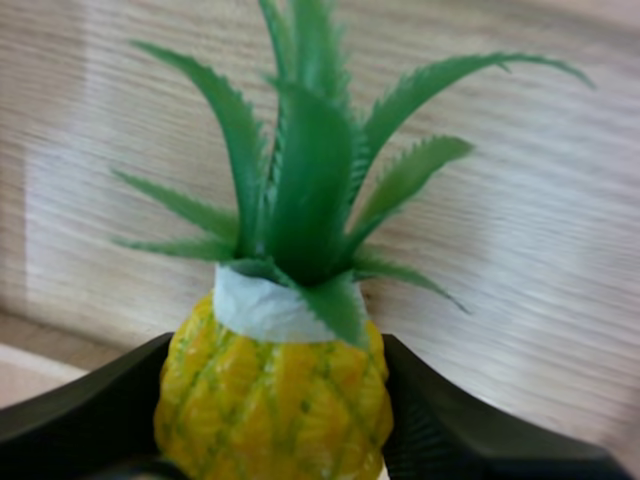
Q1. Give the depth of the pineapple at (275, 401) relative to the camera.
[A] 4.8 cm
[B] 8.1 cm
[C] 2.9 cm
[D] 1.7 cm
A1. [B]

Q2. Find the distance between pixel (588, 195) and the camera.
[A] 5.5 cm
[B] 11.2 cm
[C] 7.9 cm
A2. [B]

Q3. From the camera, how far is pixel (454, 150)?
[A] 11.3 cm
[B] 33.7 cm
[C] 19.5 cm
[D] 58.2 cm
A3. [A]

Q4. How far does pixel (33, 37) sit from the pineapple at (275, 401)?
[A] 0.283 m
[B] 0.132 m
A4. [B]

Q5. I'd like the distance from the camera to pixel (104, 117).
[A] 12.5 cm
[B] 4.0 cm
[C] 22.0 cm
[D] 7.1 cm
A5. [A]

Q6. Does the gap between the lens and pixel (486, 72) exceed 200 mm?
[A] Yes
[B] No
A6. [B]

